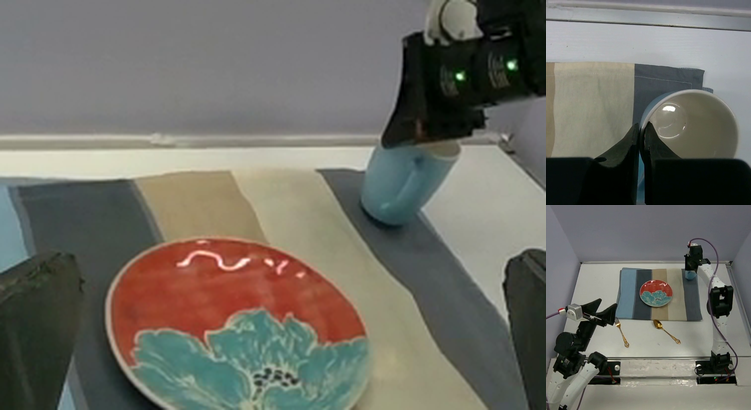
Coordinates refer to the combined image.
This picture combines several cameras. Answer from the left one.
Does the gap between the lens and the cup at x=401, y=188 exceed 1500 mm?
1: No
2: Yes
Answer: 1
Farther one, the spot at pixel x=368, y=387 or the spot at pixel x=245, y=220?
1: the spot at pixel x=245, y=220
2: the spot at pixel x=368, y=387
Answer: 1
what depth is the spot at pixel x=330, y=66 at
1: 918 mm
2: 497 mm
3: 1695 mm
Answer: 1
depth of the spot at pixel x=240, y=231
1: 376 mm
2: 750 mm
3: 188 mm
4: 94 mm
Answer: 2
Could you tell me how far apart the spot at pixel x=240, y=231 and the cup at x=401, y=188 really are?
1: 168 mm
2: 104 mm
Answer: 1
Quick one: depth of the spot at pixel x=243, y=170?
1: 533 mm
2: 830 mm
Answer: 2
In three-dimensional space, how far apart are the spot at pixel x=330, y=66 and the spot at pixel x=368, y=387?
1: 207 mm
2: 51 mm
3: 419 mm
4: 103 mm
Answer: 3
depth from camera for the spot at pixel x=185, y=199
1: 766 mm
2: 1583 mm
Answer: 1
